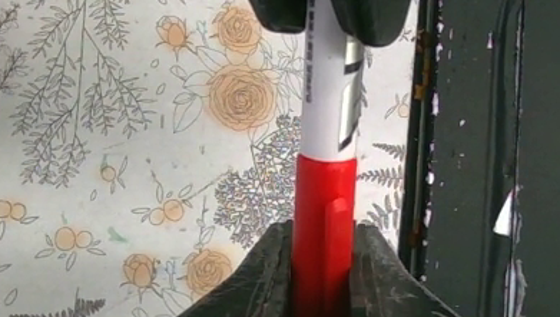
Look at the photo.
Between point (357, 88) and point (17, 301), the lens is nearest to point (357, 88).
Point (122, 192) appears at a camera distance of 14 in.
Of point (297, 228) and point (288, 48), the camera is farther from point (288, 48).
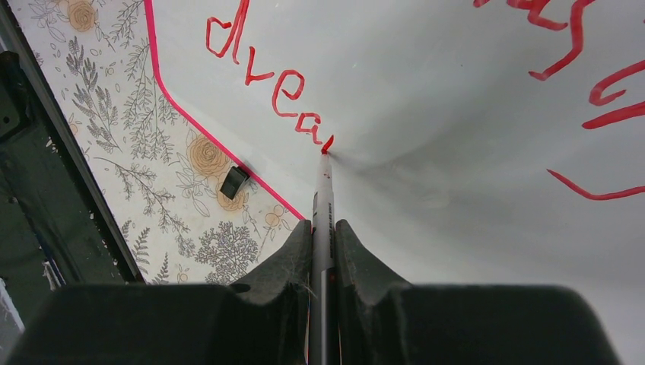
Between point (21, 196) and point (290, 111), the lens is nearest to point (290, 111).
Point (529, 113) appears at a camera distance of 4 in.
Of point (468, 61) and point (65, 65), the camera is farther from point (65, 65).
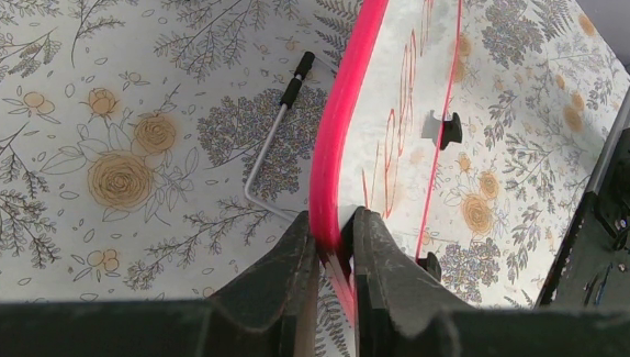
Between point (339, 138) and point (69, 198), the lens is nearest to point (339, 138).
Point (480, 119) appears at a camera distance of 20 in.
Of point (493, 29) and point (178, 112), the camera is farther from point (493, 29).
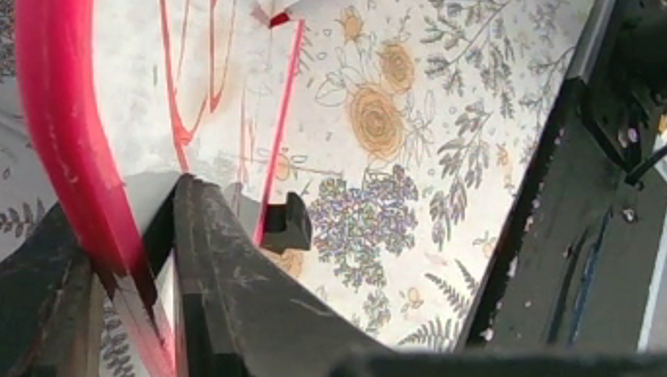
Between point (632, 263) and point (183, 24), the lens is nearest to point (183, 24).
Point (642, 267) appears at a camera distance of 24 in.
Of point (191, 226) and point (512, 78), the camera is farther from point (512, 78).
